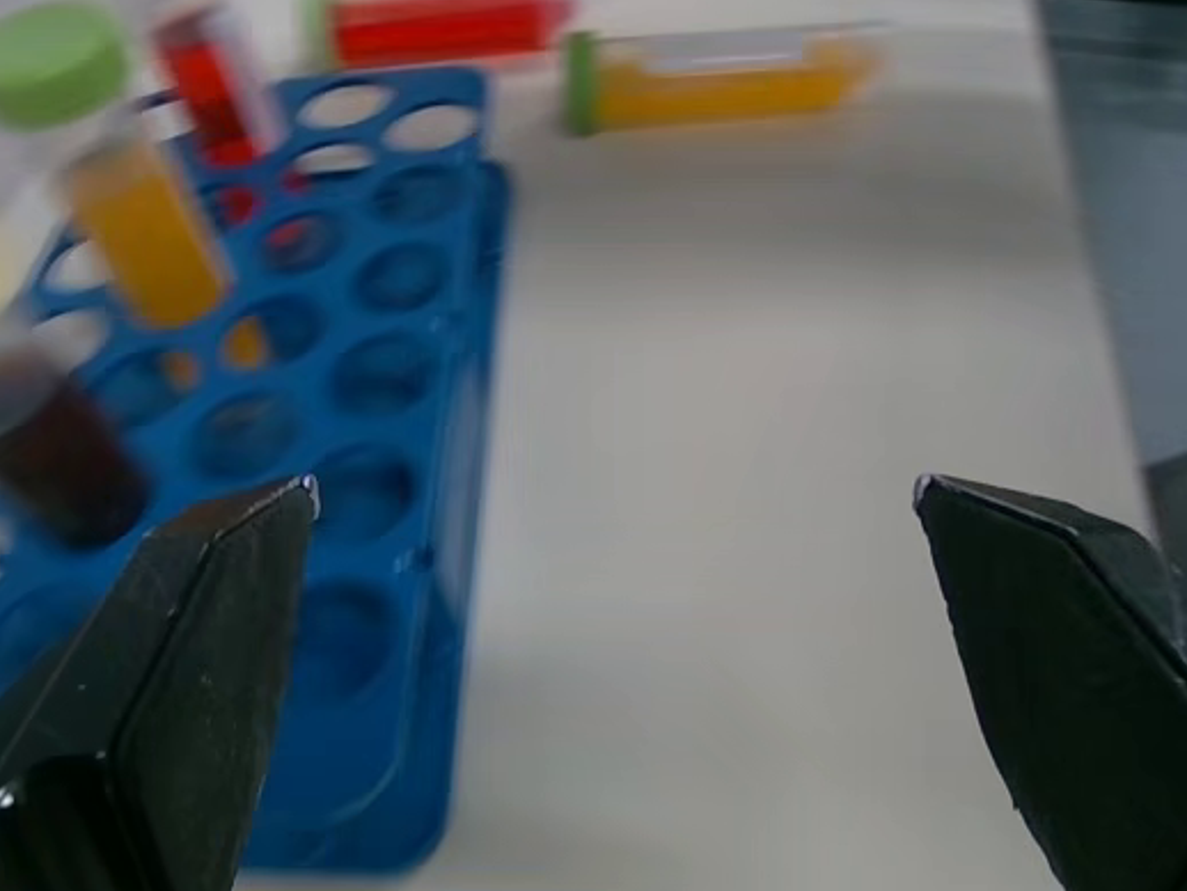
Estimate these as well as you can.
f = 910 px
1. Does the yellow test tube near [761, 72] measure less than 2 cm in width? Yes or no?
No
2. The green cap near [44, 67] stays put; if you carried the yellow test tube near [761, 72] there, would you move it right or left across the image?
left
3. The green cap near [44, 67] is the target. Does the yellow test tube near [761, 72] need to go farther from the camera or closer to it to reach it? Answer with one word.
closer
